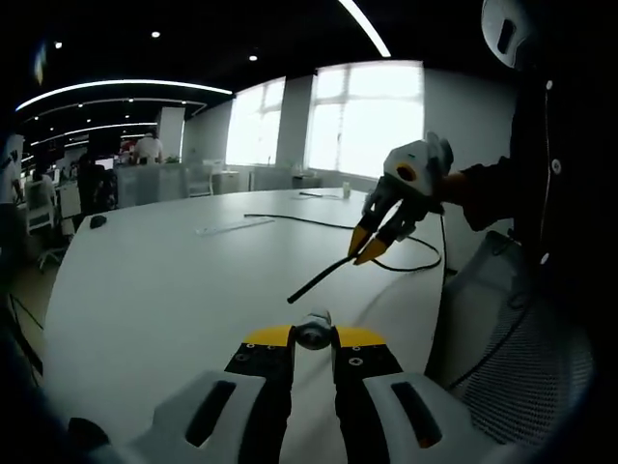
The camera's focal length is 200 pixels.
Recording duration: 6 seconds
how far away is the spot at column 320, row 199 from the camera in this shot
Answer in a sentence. From the look of it, the spot at column 320, row 199 is 53.0 inches from the camera.
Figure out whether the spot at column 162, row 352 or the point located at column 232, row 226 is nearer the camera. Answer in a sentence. Out of the point located at column 232, row 226 and the spot at column 162, row 352, closest to the camera is the spot at column 162, row 352.
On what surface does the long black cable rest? The long black cable rests on the white table.
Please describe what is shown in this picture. A wide-angle view shows a gripper with yellow tips holding a black cable over a white table in an office with bright windows, while another gripper's jaws appear in the foreground.
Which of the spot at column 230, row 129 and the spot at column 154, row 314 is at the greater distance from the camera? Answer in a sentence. Comparing the spot at column 154, row 314 and the spot at column 230, row 129, the more distant object is the spot at column 230, row 129.
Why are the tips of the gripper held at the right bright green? The tips of that gripper are not green; they are yellow.
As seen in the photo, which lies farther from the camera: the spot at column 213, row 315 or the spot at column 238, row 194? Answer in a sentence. Of the spot at column 213, row 315 and the spot at column 238, row 194, the more remote from the camera is the spot at column 238, row 194.
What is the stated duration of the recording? The stated duration of the recording is 6 seconds.
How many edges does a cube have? Twelve edges
